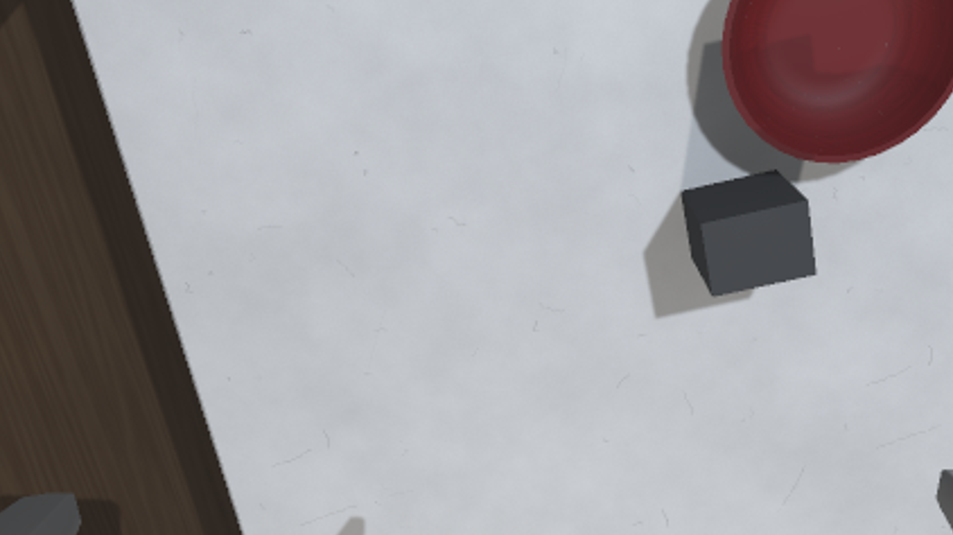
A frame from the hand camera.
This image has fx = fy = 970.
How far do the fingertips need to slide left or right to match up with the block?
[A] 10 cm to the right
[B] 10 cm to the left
A
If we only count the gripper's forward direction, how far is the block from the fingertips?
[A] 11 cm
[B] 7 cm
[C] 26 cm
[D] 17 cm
C
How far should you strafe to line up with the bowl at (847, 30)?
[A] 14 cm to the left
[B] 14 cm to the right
B
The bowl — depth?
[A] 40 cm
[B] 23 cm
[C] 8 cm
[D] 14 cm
A
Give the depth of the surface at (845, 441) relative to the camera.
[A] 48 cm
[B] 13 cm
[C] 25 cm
A
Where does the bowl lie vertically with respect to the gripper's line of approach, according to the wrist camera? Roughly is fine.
1 cm up.
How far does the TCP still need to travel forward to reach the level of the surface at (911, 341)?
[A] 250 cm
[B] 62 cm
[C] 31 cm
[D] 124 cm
C
